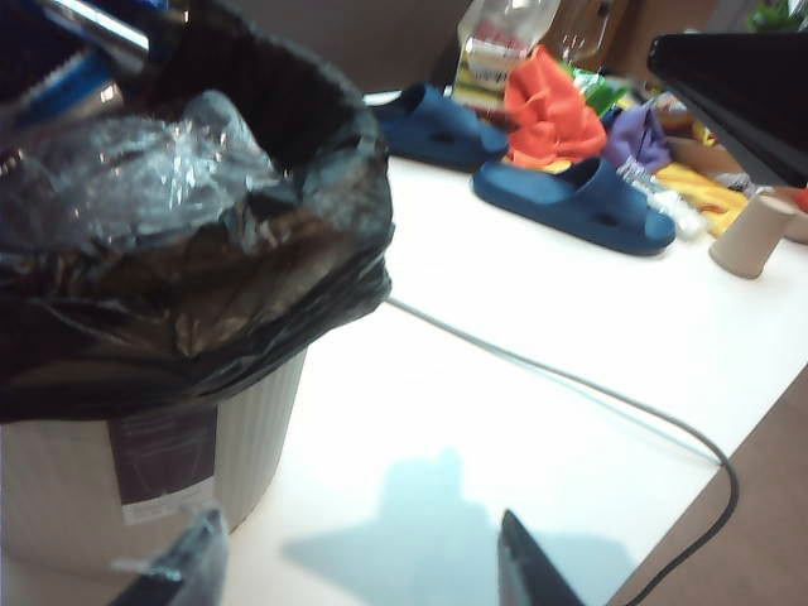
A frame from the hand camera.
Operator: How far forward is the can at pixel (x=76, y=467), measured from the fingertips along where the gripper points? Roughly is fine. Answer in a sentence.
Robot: The along-axis distance from the fingertips to the can at pixel (x=76, y=467) works out to 112 mm.
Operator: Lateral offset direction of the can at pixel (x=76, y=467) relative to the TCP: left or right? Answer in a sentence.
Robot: Aligning the TCP with the can at pixel (x=76, y=467) requires a shift to the left.
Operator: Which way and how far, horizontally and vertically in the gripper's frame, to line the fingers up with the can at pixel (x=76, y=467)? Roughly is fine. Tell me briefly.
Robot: Shift 134 mm left and 98 mm down.
